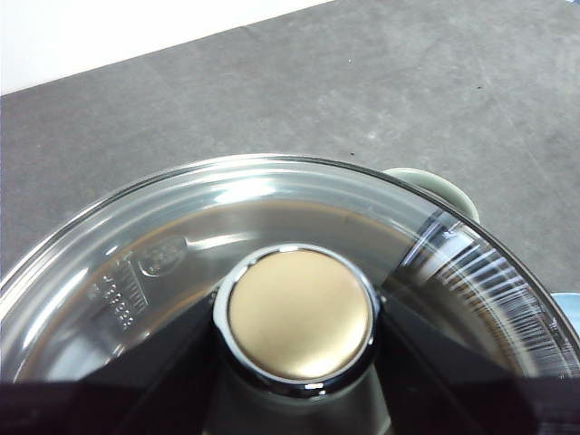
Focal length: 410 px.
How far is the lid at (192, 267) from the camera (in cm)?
15.4
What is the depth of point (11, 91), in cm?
47.1
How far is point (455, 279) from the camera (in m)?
0.165
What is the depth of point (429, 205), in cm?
17.6
